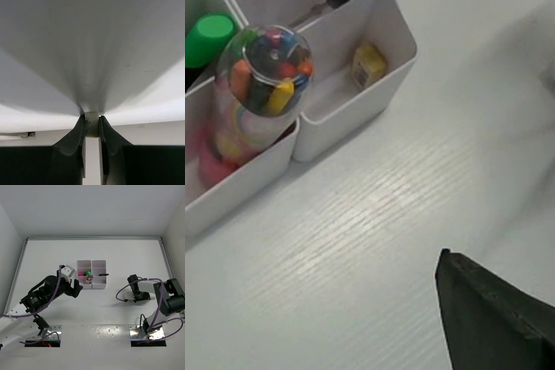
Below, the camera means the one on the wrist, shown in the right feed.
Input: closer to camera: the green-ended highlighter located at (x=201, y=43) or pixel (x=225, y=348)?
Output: The green-ended highlighter located at (x=201, y=43), by the look of it.
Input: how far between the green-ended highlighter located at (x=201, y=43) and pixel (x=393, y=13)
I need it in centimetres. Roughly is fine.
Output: It comes to 13 cm.
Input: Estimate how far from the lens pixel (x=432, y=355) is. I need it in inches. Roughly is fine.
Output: That's 15 in.
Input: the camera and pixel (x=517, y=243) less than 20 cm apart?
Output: Nope.
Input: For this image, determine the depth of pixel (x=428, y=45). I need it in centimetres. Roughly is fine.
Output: Estimated at 45 cm.
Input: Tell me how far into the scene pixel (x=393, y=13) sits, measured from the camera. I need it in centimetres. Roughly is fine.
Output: The camera is 36 cm from pixel (x=393, y=13).
